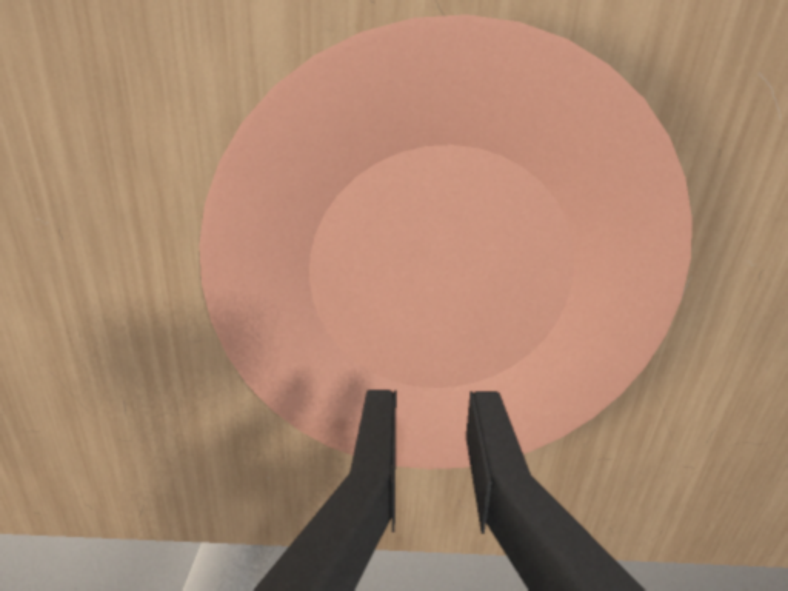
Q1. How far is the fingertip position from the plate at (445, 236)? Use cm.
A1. around 11 cm

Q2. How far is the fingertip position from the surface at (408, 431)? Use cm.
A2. around 14 cm

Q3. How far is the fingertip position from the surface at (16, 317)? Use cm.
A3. around 24 cm

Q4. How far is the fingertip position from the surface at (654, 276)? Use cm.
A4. around 15 cm

